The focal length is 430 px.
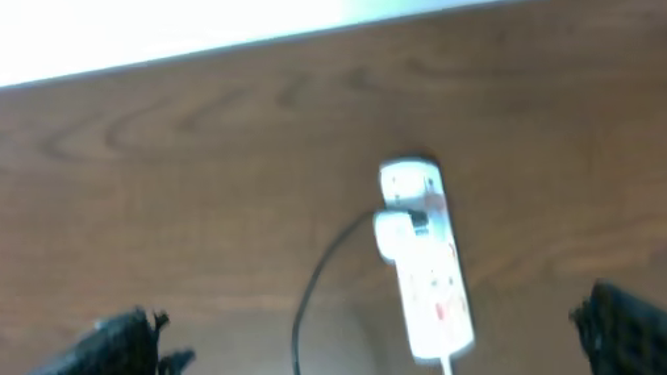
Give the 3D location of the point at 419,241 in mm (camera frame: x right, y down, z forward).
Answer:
(86, 54, 426)

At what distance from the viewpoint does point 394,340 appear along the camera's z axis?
0.463 meters

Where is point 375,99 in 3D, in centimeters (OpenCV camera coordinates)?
(5.4, -11.2, 53.6)

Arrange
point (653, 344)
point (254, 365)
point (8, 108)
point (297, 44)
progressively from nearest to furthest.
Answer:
1. point (653, 344)
2. point (254, 365)
3. point (297, 44)
4. point (8, 108)

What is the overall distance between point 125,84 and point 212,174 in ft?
0.628

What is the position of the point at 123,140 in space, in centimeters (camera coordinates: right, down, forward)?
(-27.7, -6.3, 57.4)

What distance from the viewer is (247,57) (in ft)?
1.899

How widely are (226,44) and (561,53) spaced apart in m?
0.438

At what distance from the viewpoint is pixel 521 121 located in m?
0.502

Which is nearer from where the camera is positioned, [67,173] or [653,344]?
[653,344]

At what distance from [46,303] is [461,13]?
0.634m

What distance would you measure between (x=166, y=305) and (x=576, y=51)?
1.923 ft

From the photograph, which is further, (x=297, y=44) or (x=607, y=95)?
(x=297, y=44)

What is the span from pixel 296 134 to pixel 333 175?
0.073 metres

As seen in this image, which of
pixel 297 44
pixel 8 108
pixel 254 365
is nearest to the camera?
pixel 254 365

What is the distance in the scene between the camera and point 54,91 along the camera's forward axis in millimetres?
610

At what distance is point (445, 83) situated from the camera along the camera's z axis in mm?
528

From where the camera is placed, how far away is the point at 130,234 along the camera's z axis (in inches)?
21.18

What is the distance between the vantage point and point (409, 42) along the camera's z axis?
550 millimetres

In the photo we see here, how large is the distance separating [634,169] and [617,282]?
13.2 cm

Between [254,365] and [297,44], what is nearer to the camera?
[254,365]

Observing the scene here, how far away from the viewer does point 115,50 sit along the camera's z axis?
22.70 inches

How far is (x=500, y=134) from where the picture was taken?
501mm
